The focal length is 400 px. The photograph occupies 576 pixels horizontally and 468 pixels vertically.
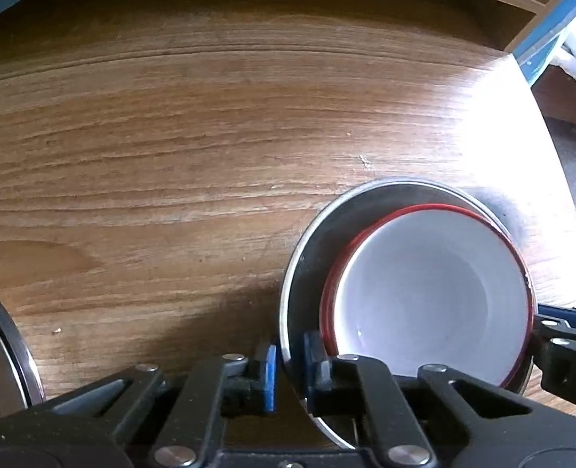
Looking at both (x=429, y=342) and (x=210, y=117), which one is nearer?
(x=429, y=342)

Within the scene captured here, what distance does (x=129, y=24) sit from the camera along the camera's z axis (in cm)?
23.4

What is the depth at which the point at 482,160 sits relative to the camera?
25.5cm

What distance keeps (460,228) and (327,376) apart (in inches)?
3.38

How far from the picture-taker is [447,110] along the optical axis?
0.262 m

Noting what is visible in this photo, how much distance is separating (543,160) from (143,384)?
1.039 feet

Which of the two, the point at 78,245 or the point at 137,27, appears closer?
the point at 78,245

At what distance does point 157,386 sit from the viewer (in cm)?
9.0

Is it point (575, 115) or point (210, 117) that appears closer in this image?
point (210, 117)

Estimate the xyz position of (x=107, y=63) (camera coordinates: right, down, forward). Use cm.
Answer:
(-11.7, -11.1, 22.3)

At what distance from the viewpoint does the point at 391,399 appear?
0.081m

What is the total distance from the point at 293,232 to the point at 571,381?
153 mm

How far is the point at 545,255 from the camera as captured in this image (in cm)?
24.3

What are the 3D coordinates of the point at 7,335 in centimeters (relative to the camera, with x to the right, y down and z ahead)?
(-12.5, 4.4, 14.2)

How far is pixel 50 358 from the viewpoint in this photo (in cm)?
17.0

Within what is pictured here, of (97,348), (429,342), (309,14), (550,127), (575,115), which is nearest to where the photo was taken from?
(429,342)

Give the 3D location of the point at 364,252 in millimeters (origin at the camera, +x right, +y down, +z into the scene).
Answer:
(29, 7, 150)

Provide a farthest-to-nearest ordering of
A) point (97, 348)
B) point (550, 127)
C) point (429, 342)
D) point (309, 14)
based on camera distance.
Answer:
1. point (550, 127)
2. point (309, 14)
3. point (97, 348)
4. point (429, 342)

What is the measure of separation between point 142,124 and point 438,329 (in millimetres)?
190

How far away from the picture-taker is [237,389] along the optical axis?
0.326 feet

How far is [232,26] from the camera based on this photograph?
24.9cm

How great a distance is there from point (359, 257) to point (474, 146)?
0.551 feet

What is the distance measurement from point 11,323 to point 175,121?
14.2 cm
